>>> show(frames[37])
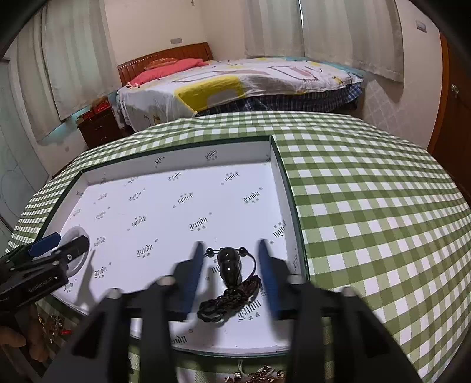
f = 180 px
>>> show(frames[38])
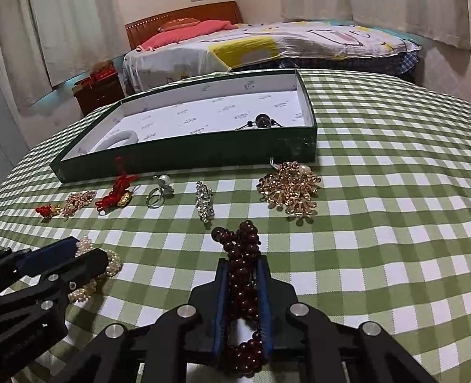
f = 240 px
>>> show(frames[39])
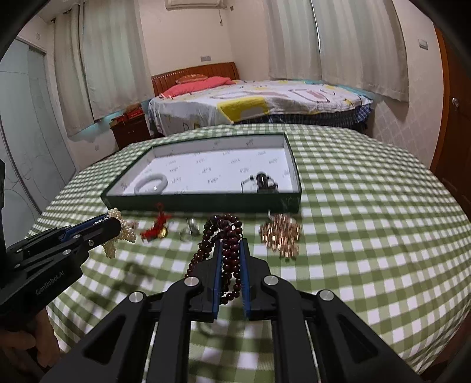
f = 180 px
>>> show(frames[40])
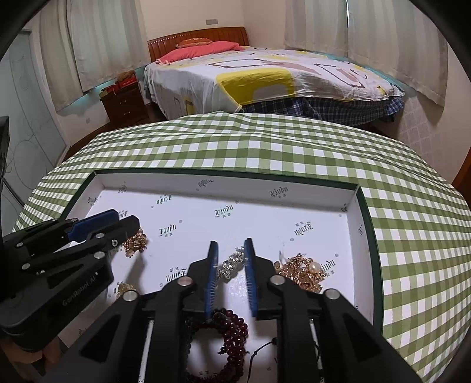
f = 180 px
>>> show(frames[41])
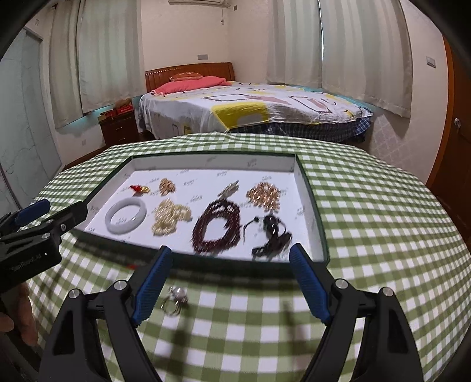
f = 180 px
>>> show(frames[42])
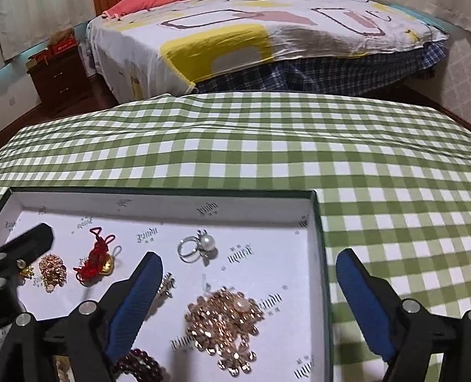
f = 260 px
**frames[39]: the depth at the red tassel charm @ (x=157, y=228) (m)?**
Its depth is about 0.219 m.

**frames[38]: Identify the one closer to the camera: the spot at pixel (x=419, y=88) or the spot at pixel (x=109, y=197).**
The spot at pixel (x=109, y=197) is nearer the lens.

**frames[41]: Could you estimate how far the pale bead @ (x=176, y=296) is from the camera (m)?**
Roughly 0.146 m from the viewpoint.

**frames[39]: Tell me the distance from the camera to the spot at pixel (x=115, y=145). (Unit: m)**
2.122 m, roughly.

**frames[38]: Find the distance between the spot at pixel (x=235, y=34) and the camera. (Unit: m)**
0.871 m from the camera.

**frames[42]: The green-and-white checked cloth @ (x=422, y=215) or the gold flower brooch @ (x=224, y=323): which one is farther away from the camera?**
The farther one is the green-and-white checked cloth.

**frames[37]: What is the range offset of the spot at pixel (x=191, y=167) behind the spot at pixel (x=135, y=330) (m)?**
Estimated 0.135 m.

